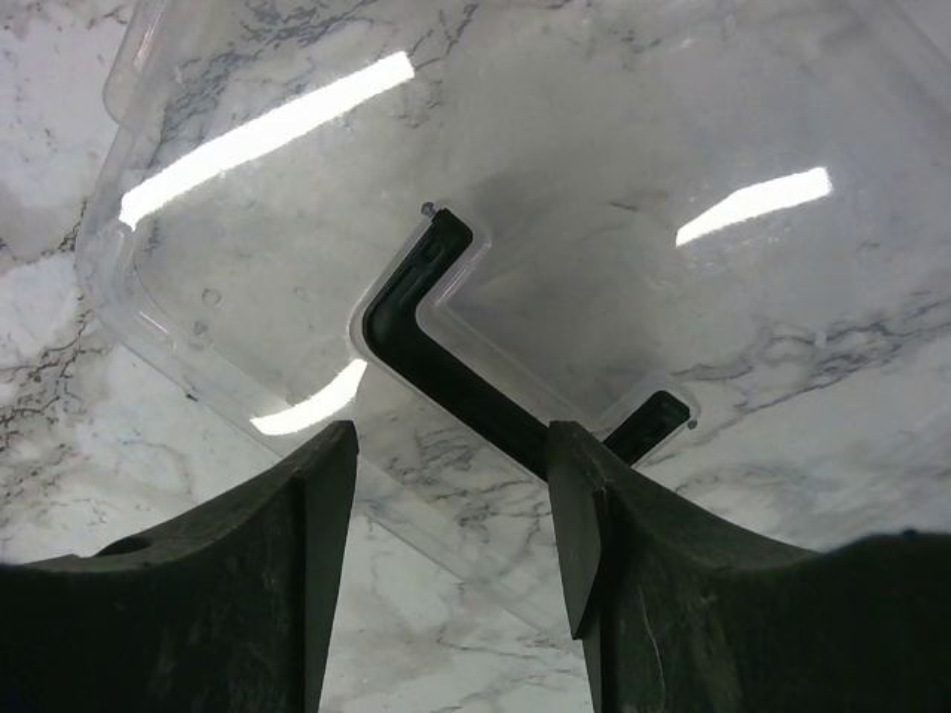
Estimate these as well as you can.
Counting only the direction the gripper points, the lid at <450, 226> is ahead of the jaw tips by 37 mm.
